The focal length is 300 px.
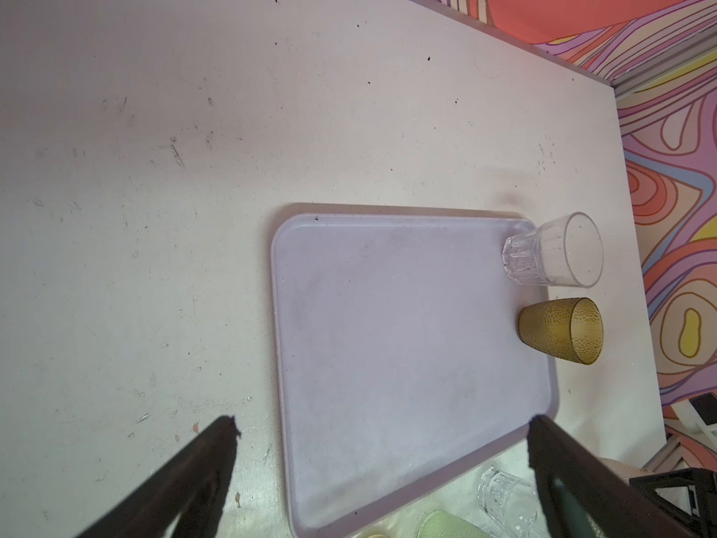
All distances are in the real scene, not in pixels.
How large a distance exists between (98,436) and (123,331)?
0.211 ft

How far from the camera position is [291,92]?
288 mm

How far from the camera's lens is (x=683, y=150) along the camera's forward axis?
557 millimetres

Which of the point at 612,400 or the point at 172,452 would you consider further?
the point at 612,400

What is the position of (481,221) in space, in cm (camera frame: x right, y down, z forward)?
(16.0, -5.7, 37.8)

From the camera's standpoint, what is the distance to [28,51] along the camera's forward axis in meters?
0.213

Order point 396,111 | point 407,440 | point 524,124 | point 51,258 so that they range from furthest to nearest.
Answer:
point 524,124 → point 396,111 → point 407,440 → point 51,258

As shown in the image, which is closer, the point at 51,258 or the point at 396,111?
the point at 51,258

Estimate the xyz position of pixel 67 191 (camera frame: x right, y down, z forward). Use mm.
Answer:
(-194, -49, 216)

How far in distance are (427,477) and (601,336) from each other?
0.265 m

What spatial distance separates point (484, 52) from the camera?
41.9 cm

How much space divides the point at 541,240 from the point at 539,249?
0.011 meters

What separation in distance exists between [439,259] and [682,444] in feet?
2.447

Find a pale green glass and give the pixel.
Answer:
(447,527)

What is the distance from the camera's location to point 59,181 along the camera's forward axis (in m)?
0.215

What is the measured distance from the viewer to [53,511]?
203 mm

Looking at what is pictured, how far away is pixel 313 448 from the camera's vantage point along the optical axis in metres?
0.270

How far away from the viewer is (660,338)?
1.997ft
